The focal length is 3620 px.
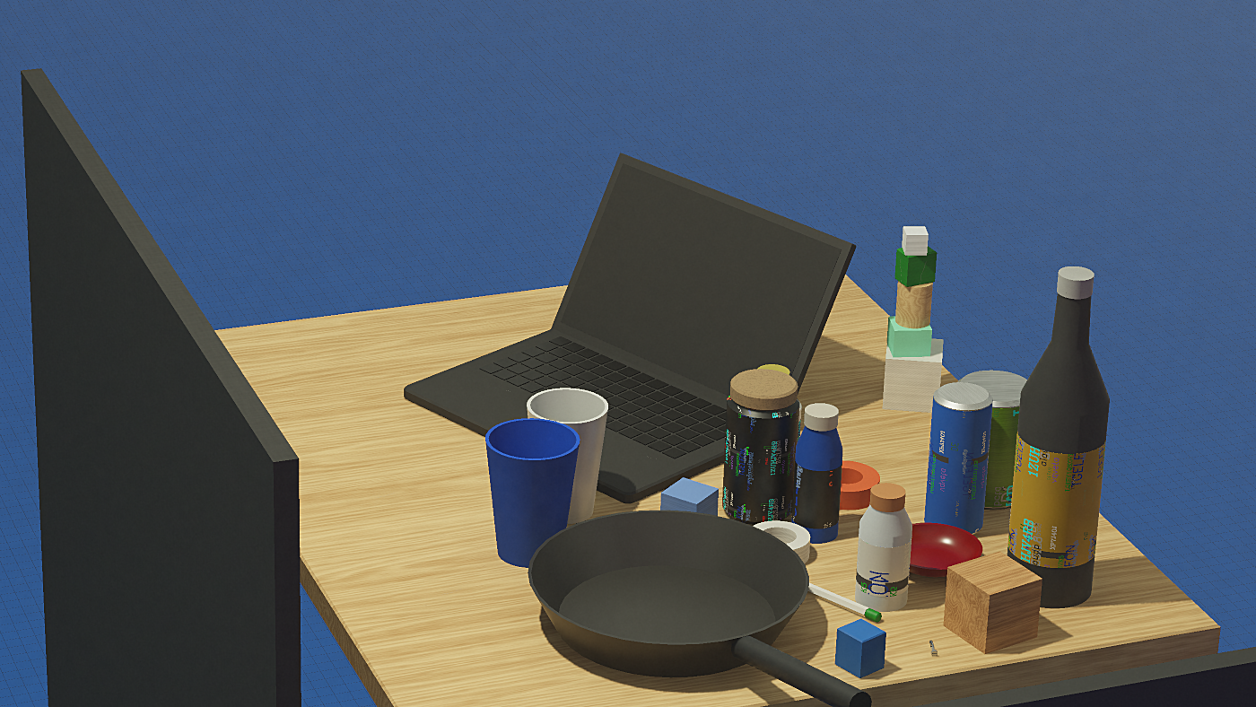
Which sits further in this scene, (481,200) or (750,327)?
(481,200)

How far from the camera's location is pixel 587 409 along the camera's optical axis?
128.54 inches

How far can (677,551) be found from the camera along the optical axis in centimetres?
318.2

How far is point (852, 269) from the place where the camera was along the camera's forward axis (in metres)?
5.753

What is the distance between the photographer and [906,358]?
11.387 ft

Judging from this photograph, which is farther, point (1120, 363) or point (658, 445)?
point (1120, 363)

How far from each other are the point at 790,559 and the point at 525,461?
244 millimetres

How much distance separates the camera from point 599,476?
3.317m

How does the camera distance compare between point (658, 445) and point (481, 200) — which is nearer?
point (658, 445)

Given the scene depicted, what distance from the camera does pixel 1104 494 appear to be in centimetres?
506.3

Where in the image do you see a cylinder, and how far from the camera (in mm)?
(913,305), 3456 mm

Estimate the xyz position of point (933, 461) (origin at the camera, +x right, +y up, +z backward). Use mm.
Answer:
(273, -97, -3232)

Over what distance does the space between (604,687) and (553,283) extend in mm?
2702

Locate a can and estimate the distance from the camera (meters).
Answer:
(958, 456), 3.214 meters

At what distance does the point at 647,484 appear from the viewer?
3.305 m

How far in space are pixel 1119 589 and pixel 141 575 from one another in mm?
863

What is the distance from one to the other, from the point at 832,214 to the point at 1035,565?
285.8 cm

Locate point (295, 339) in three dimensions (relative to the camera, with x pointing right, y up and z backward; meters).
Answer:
(-0.330, 0.014, -3.596)

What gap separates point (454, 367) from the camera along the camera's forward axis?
11.550 feet
